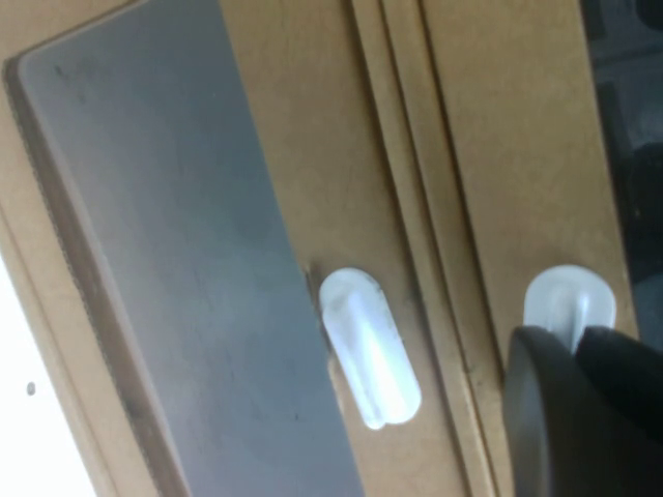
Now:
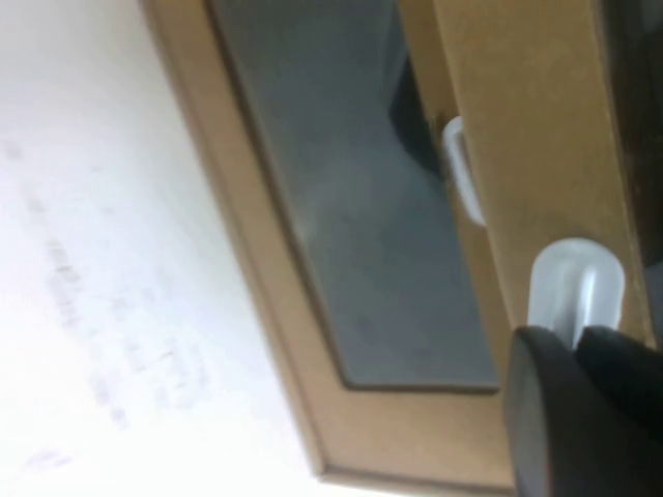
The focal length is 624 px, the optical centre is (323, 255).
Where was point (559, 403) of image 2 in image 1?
on the gripper
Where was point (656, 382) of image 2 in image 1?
on the gripper
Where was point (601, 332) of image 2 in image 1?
on the gripper
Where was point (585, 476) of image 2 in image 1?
on the gripper
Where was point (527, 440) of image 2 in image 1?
on the gripper
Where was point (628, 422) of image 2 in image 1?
on the gripper
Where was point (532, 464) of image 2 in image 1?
on the gripper
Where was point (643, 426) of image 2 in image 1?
on the gripper
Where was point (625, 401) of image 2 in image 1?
on the gripper
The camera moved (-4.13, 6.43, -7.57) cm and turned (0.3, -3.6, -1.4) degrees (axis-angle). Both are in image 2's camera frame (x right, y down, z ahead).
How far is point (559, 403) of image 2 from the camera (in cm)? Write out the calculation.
Match in image 1: it moves with the camera, so can't triangulate
Depth ≈ 8.6 cm
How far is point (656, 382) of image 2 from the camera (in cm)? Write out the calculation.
Match in image 1: it moves with the camera, so can't triangulate
Depth ≈ 9.1 cm
